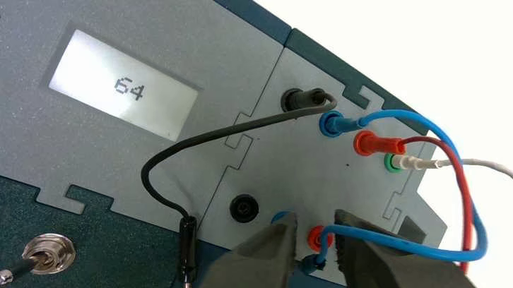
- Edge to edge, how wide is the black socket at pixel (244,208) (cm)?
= 1.3
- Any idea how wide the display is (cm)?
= 2.5
